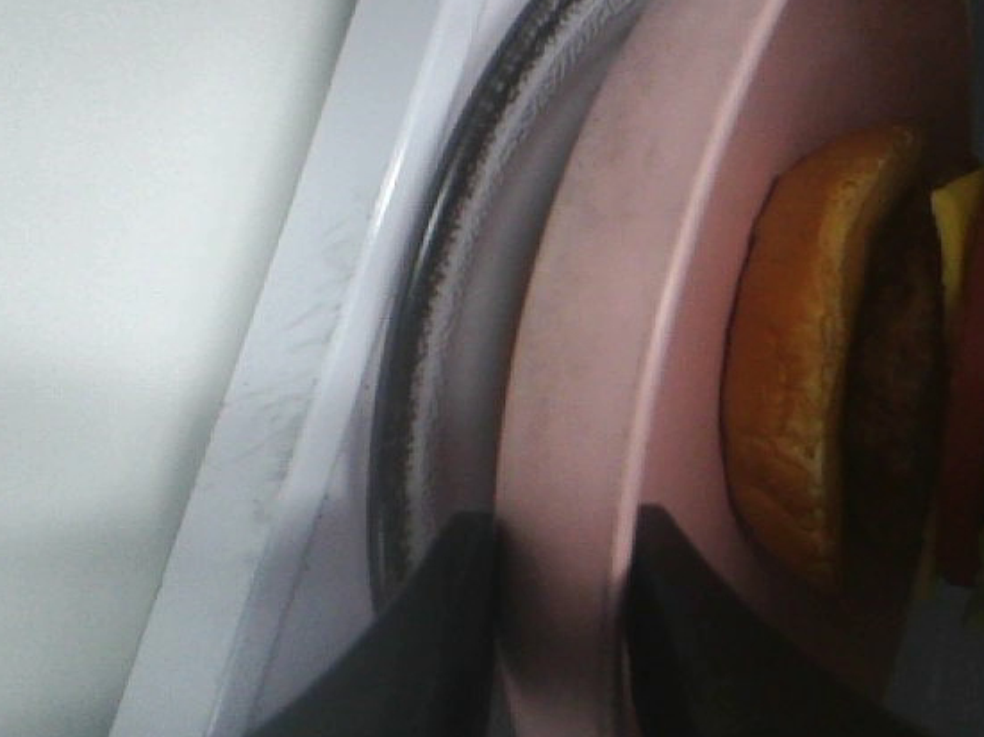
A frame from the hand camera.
Give the up/down error between the gripper's forward axis and the burger, measured in the wrist camera view. No need to be exact. Use a full sentence.
In the eye-in-hand camera, the up/down gap between the gripper's aim and the burger is 13 mm up.
Along the gripper's axis, how far is the burger ahead of the jaws? No need to be exact. Use a full sentence.
Measured along the approach axis, the fingertips are short of the burger by 51 mm.
Say whether the arm needs to shift left or right to align with the burger. Use a full sentence.
With the gripper as reference, the burger sits to the right.
